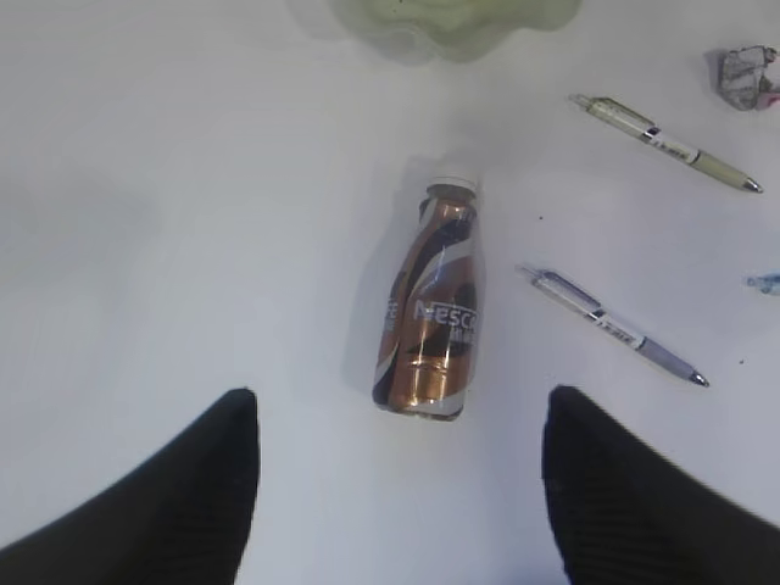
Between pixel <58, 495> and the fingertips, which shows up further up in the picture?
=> the fingertips
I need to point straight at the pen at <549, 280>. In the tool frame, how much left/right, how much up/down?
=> right 104 millimeters; down 81 millimeters
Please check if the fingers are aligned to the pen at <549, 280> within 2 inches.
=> no
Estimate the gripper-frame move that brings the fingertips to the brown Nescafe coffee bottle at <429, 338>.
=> right 19 millimeters; down 91 millimeters; forward 215 millimeters
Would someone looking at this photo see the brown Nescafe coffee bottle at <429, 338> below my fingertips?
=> no
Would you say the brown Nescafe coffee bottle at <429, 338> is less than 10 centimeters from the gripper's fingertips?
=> no
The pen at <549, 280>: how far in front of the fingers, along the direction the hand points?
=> 282 millimeters
